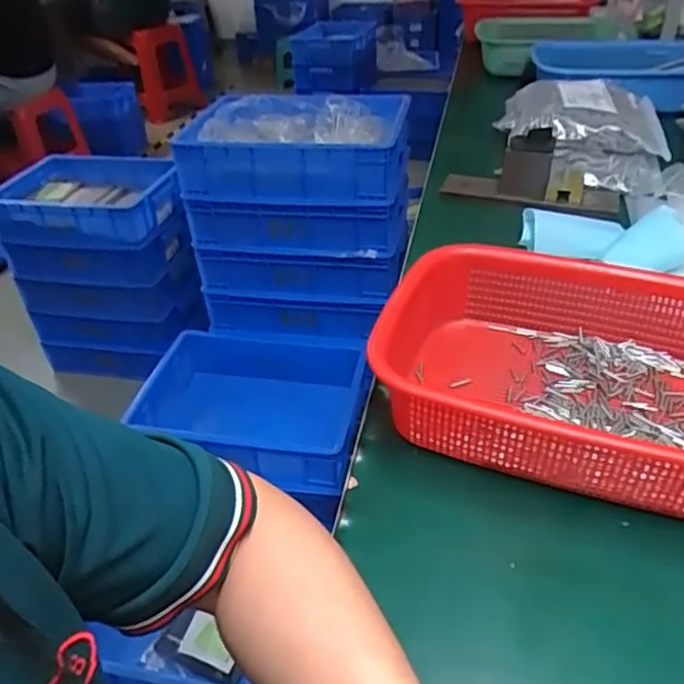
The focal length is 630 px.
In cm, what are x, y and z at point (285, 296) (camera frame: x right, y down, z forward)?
(-11.4, -9.2, 125.6)

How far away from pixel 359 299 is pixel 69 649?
1.009m

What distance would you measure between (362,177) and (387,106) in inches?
10.90

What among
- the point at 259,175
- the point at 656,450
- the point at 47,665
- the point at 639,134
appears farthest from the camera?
the point at 259,175

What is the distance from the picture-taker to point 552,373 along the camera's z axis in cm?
50.6

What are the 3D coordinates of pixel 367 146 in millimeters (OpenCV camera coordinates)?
(43, -334, 1072)

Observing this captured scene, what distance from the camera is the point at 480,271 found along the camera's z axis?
55.4 cm

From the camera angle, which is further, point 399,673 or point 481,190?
point 481,190

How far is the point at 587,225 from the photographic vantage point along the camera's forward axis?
676 mm

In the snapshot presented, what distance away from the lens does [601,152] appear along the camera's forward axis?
79.9cm

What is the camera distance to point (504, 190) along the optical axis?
0.813m

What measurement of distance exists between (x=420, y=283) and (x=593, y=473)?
0.206m

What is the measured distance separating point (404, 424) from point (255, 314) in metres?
0.892

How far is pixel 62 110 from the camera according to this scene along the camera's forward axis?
8.459 ft

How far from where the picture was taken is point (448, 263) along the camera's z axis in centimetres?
54.0

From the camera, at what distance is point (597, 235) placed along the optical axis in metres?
0.664

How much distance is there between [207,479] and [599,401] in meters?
0.306

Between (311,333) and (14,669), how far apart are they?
1.079m

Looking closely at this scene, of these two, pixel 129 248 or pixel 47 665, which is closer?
pixel 47 665

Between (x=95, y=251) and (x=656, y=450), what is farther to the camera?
(x=95, y=251)

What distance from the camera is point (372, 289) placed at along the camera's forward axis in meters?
1.210

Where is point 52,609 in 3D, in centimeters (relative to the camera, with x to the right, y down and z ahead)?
(-11.0, 10.2, 23.9)

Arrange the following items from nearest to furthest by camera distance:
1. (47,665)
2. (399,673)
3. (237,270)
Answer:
(47,665) → (399,673) → (237,270)
